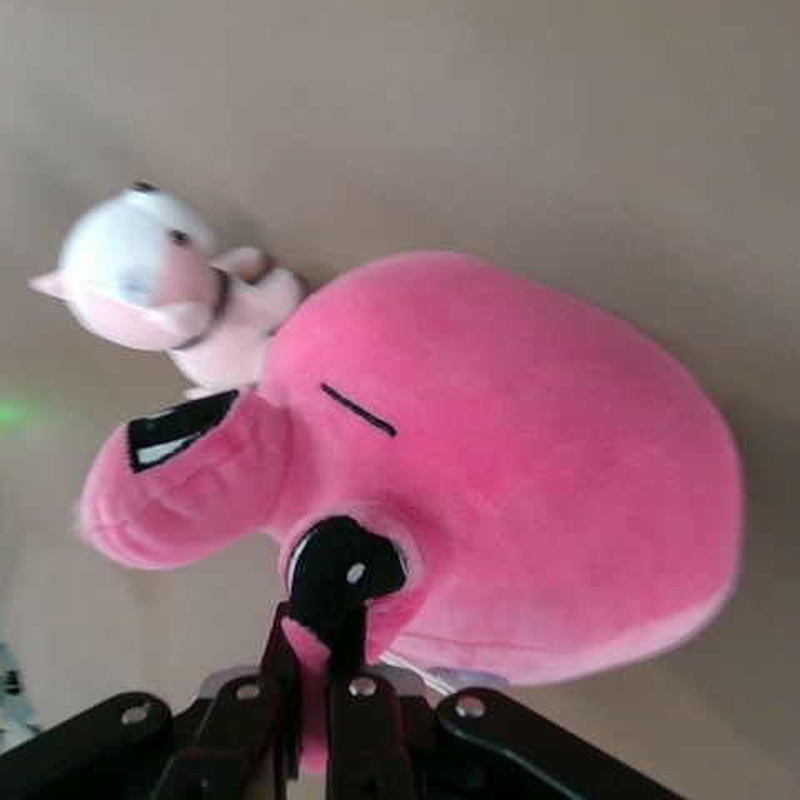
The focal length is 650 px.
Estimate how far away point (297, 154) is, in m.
0.53
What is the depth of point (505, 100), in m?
0.41
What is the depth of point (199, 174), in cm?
61.1
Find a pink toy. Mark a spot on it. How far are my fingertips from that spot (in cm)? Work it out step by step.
Where the fingertips would meet: at (321, 637), depth ≈ 16.4 cm
Pink toy: at (472, 459), depth ≈ 18.7 cm
Ahead = object depth − fingertip depth = 18.7 − 16.4 = 2.3 cm
Right of the fingertips ≈ 4.2 cm
Down from the fingertips ≈ -4.3 cm
Distance = √(ahead² + right² + down²) = √(2.3² + 4.2² + (-4.3)²) = 6.4 cm
